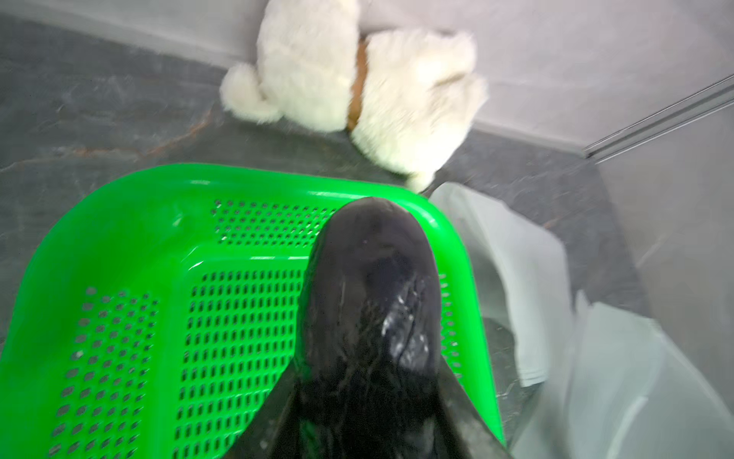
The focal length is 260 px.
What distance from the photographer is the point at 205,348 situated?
0.21 meters

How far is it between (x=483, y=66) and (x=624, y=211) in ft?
1.68

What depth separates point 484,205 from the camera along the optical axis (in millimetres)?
290

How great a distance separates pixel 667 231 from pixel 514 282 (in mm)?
554

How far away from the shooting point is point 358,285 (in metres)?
0.07

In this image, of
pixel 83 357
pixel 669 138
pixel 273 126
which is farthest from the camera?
pixel 669 138

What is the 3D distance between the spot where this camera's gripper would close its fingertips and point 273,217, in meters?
0.14

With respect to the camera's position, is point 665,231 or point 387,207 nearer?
point 387,207

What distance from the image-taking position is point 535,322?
24.5cm

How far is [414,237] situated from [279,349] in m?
0.20

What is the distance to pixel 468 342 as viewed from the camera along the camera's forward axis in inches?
7.84

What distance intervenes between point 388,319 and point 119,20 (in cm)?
39.4

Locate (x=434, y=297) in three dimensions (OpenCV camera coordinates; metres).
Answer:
(0.021, 0.022, 0.078)

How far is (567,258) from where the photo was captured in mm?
437

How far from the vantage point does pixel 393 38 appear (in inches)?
10.11

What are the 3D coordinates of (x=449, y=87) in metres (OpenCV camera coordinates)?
(0.085, -0.125, 0.261)

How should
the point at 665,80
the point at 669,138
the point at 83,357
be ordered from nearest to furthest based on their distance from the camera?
1. the point at 83,357
2. the point at 665,80
3. the point at 669,138

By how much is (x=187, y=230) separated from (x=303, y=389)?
173 mm

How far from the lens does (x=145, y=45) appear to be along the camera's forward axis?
0.27m

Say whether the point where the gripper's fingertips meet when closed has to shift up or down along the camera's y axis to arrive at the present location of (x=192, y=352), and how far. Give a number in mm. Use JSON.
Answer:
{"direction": "down", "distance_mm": 49}

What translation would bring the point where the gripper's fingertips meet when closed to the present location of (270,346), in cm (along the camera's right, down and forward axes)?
(-8.4, 5.4, 13.0)

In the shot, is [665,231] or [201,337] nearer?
[201,337]

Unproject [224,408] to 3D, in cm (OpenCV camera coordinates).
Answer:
(-11.1, 13.9, 20.1)

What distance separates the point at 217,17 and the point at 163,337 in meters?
0.30

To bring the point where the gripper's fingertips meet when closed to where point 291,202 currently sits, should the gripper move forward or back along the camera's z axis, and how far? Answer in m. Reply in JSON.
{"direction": "forward", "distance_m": 0.093}

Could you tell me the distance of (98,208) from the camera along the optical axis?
13.5 cm

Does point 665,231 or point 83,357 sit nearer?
point 83,357
